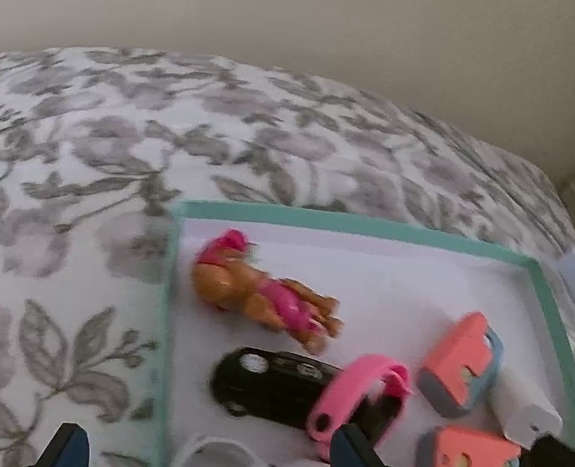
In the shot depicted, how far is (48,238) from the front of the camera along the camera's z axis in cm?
21.0

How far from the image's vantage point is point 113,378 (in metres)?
0.167

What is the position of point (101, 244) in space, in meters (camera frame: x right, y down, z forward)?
(-0.111, 0.003, 0.216)

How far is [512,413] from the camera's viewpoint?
176 millimetres

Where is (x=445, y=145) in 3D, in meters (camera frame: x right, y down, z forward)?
(0.183, -0.109, 0.419)

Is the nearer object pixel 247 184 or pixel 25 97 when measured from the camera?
pixel 247 184

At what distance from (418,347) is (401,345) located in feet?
0.043

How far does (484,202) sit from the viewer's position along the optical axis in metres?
0.365

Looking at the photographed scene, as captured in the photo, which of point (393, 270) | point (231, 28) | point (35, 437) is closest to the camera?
point (35, 437)

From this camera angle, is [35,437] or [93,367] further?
[93,367]

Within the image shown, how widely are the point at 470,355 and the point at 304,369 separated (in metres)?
0.114

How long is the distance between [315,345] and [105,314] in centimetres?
11.2

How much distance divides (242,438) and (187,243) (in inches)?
4.50

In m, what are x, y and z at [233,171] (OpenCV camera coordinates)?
(-0.037, -0.045, 0.281)

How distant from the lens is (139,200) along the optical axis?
245mm

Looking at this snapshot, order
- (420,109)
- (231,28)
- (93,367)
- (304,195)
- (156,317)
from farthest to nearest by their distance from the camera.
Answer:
(420,109) > (231,28) > (304,195) > (156,317) > (93,367)

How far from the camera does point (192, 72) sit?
381 millimetres

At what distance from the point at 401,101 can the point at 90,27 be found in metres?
0.405

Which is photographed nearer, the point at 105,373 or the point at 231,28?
the point at 105,373

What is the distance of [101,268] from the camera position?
20.6cm

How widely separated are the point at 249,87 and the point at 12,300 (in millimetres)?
298

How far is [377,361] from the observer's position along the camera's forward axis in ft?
0.539

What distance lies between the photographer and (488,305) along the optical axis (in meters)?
0.269
